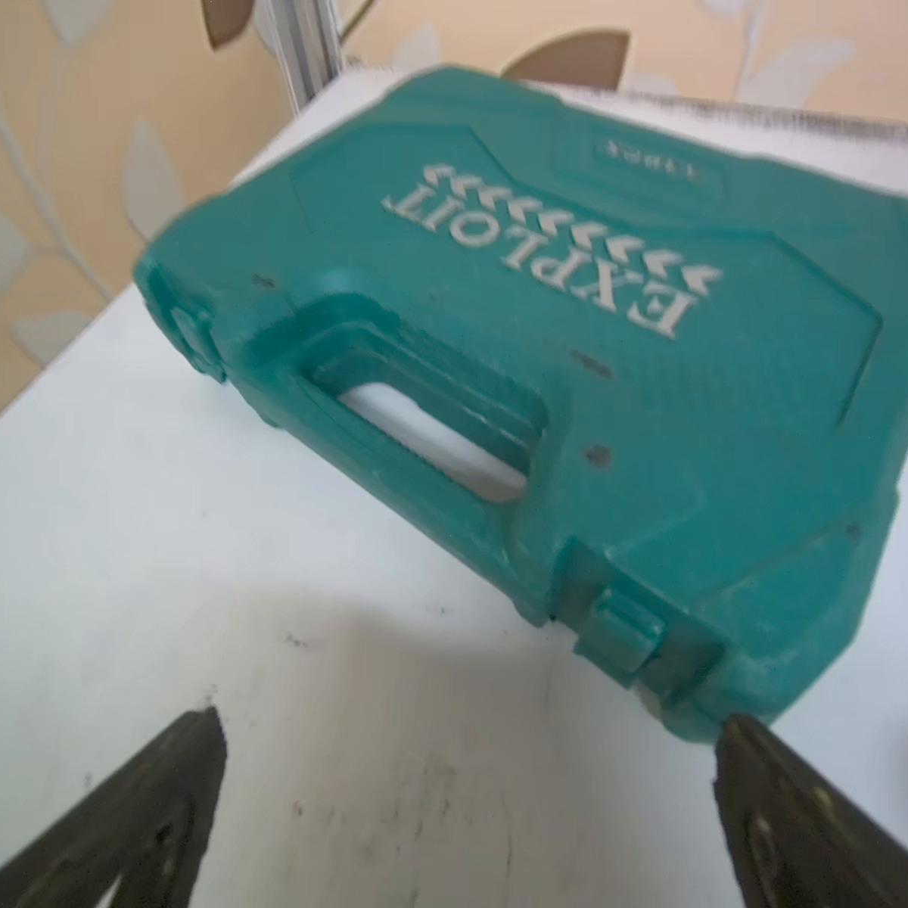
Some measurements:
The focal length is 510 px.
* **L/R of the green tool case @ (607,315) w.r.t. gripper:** Right.
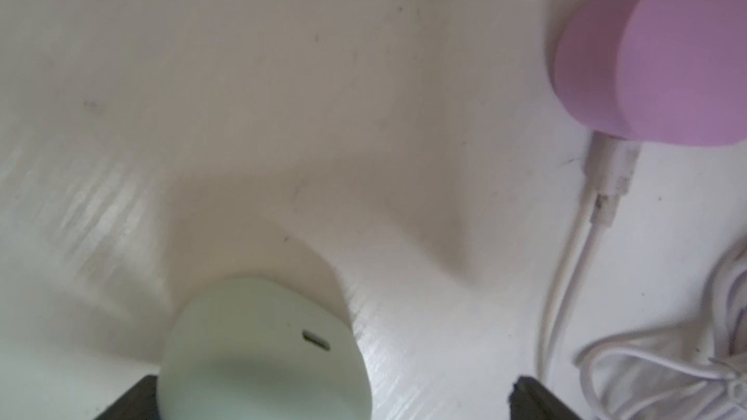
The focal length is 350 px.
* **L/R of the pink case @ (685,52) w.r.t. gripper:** Right.
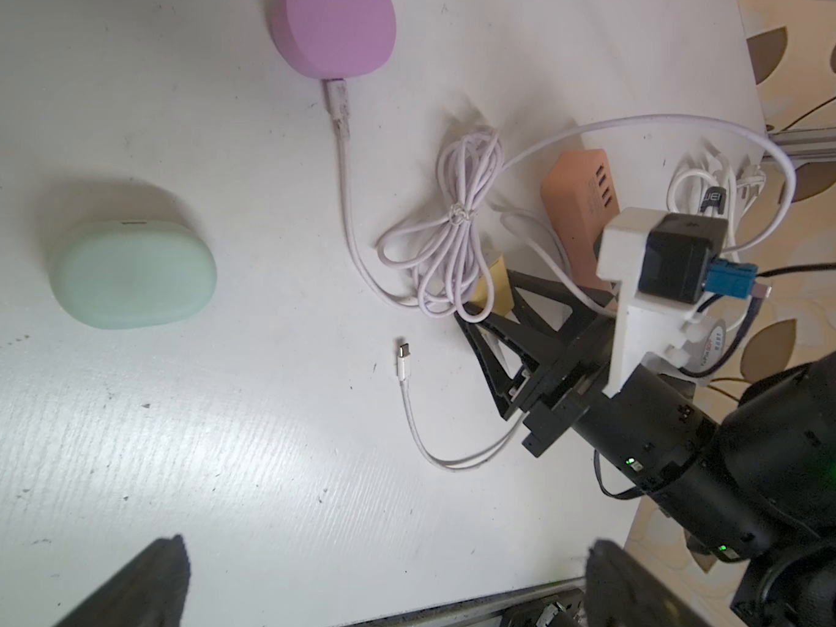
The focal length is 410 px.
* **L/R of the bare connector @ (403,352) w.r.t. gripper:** Right.
